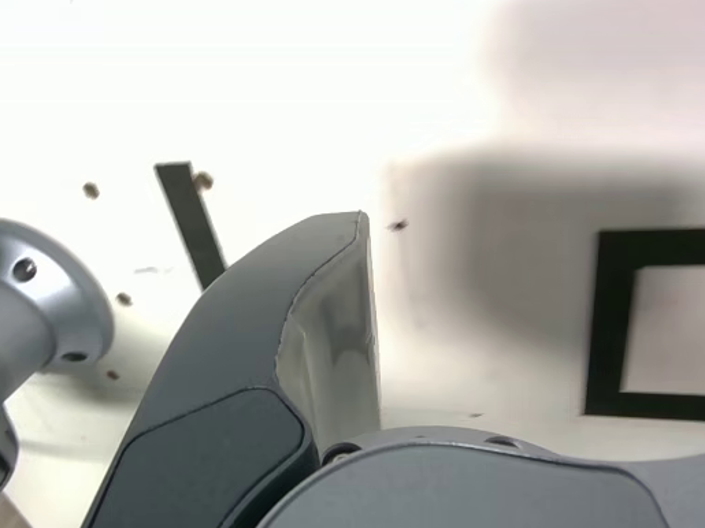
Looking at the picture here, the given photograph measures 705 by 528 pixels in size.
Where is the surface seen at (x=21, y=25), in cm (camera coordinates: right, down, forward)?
(-13.9, -10.0, 22.5)

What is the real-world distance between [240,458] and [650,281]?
20.5 cm

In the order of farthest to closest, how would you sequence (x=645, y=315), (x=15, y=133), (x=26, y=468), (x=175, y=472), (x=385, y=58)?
(x=26, y=468)
(x=15, y=133)
(x=645, y=315)
(x=385, y=58)
(x=175, y=472)

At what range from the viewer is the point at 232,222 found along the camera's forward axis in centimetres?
25.3

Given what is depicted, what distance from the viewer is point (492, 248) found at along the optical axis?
22.7cm

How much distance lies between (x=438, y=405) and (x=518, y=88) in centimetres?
16.9

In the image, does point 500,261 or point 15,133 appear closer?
point 500,261

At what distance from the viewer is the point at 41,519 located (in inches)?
19.26

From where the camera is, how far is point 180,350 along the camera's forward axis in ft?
0.277

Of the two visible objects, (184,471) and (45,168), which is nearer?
(184,471)

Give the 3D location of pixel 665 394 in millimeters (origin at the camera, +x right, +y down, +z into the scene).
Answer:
(147, 61, 247)

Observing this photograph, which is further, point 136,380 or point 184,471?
point 136,380

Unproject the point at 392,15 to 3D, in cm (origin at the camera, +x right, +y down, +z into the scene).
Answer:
(1.4, -8.8, 18.8)

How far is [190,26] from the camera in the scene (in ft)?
0.680

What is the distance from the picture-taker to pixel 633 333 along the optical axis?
23.3 centimetres

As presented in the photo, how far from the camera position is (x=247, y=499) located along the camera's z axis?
0.203ft

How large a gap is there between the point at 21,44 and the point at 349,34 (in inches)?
5.72

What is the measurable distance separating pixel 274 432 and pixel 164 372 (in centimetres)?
2.2

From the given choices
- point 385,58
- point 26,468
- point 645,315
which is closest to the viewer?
point 385,58

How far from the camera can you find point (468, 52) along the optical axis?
18.8 cm

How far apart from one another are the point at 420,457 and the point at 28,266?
0.285m

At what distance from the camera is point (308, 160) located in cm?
22.6

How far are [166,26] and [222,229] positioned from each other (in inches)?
3.55
